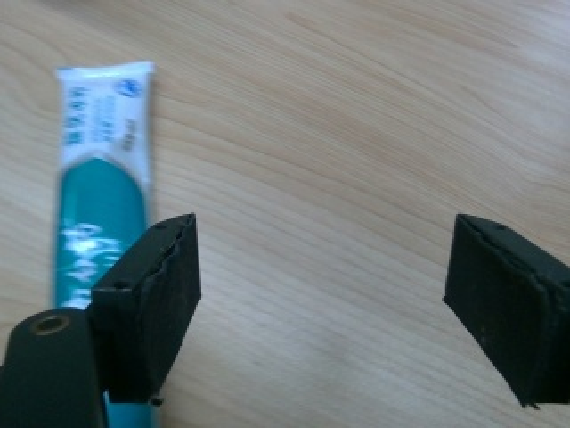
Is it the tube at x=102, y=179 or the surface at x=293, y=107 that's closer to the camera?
tube at x=102, y=179
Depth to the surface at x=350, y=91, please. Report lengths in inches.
8.6
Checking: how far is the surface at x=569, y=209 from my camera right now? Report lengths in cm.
19.8
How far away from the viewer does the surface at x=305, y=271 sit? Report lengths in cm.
16.9
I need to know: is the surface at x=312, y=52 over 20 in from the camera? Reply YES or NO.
NO
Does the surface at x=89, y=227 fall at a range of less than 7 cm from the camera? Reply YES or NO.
NO
